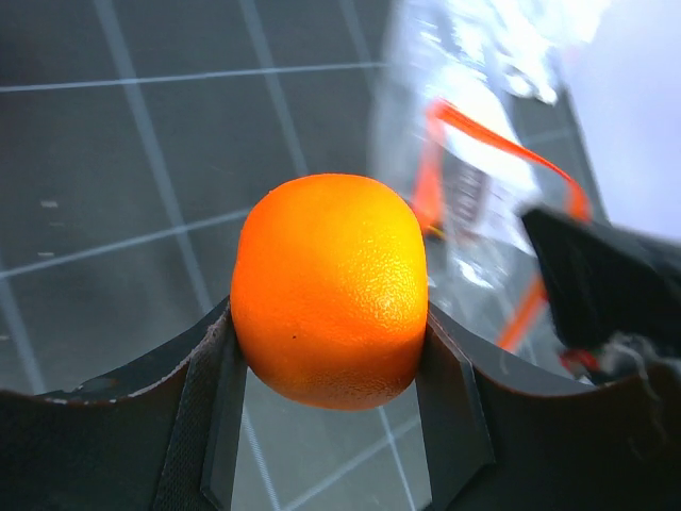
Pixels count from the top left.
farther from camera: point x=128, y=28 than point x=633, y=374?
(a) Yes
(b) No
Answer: (a)
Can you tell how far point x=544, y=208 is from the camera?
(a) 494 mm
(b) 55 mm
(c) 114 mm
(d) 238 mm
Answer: (d)
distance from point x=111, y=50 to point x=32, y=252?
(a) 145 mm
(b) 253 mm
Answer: (a)
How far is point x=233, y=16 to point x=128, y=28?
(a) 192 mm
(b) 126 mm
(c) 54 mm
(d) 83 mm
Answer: (d)
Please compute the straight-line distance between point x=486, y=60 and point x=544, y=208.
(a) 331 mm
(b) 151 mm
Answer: (a)
